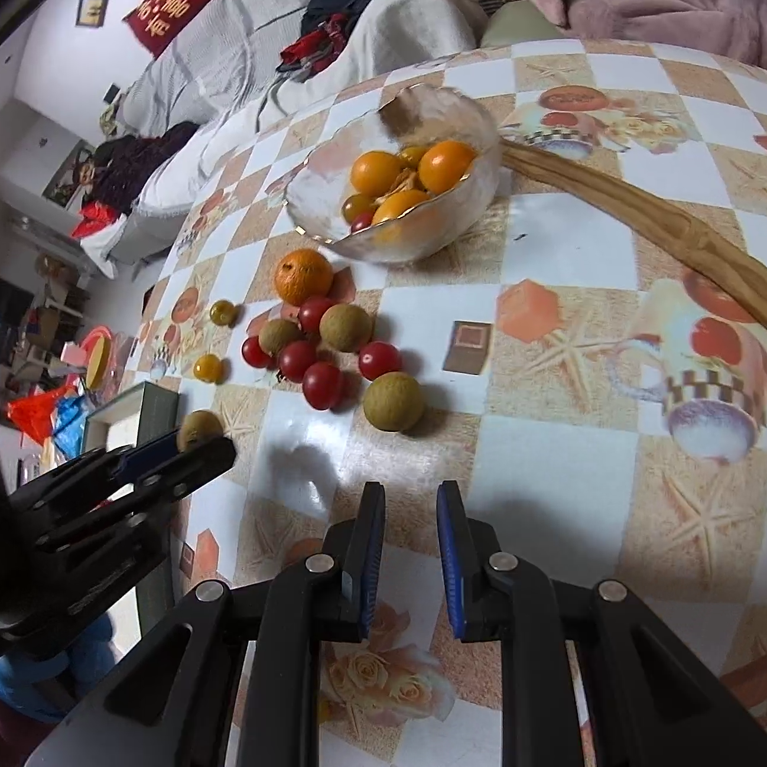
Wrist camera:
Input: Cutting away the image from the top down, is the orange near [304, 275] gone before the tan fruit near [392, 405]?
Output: yes
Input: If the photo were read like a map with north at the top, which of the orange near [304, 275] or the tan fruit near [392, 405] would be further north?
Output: the orange
